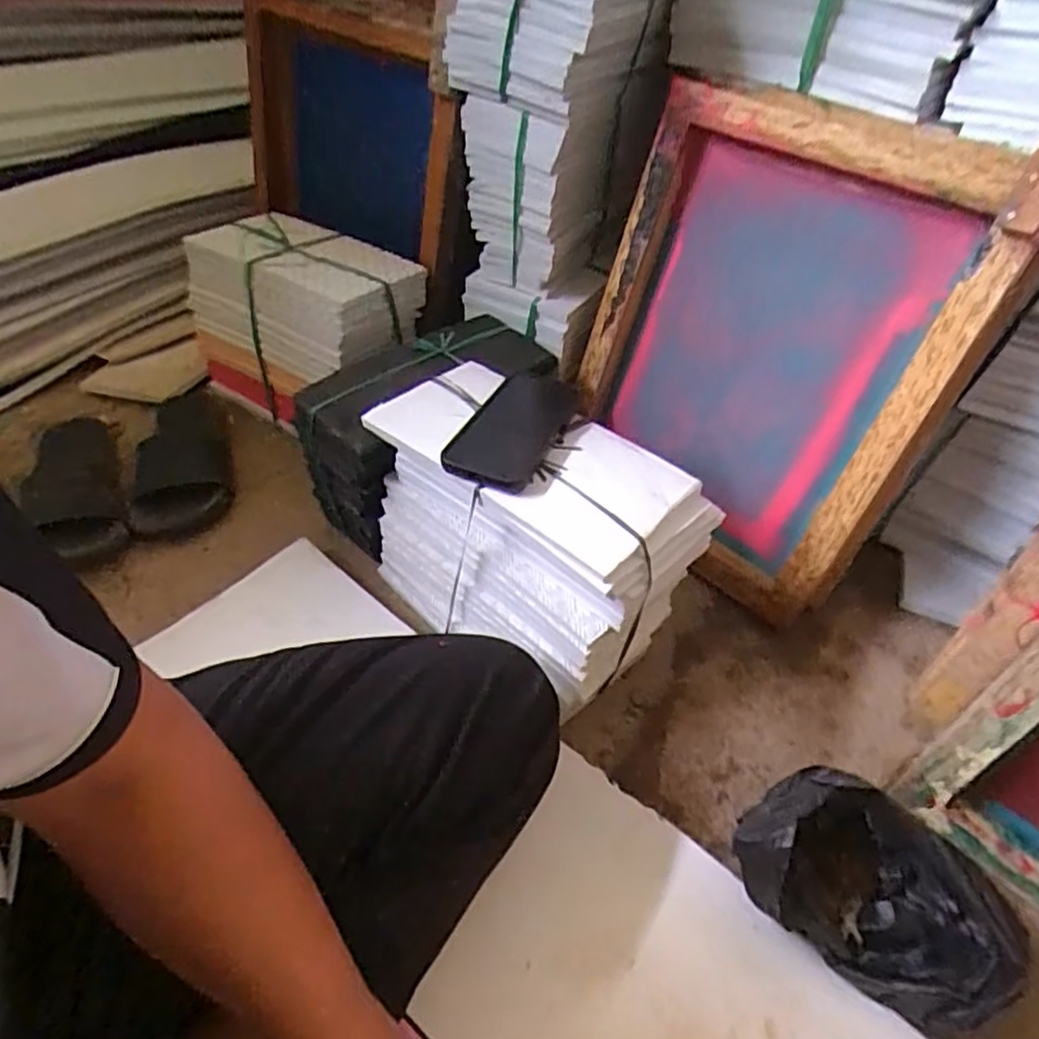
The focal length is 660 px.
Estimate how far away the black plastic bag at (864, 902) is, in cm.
51.5
